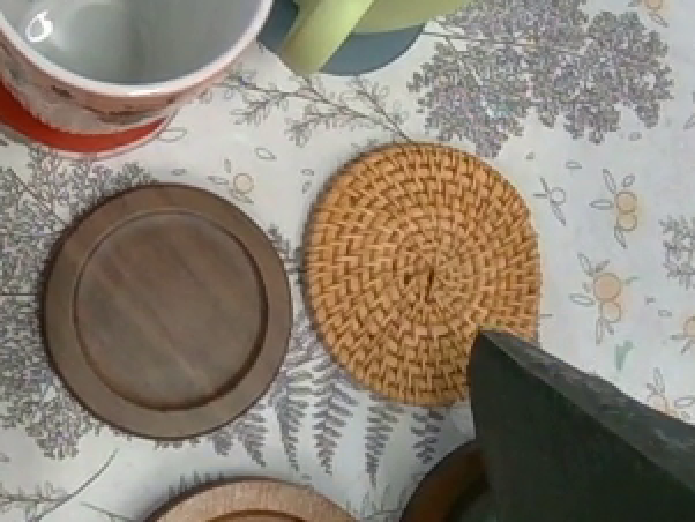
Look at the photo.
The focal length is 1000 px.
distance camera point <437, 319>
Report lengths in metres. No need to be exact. approx. 0.38 metres
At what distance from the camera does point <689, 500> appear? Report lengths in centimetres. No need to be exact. approx. 9 centimetres
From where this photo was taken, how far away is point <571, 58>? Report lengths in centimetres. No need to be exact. approx. 43 centimetres
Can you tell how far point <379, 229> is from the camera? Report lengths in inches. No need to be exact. approx. 15 inches
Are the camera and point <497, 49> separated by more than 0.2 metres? yep
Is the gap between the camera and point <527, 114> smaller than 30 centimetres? nope
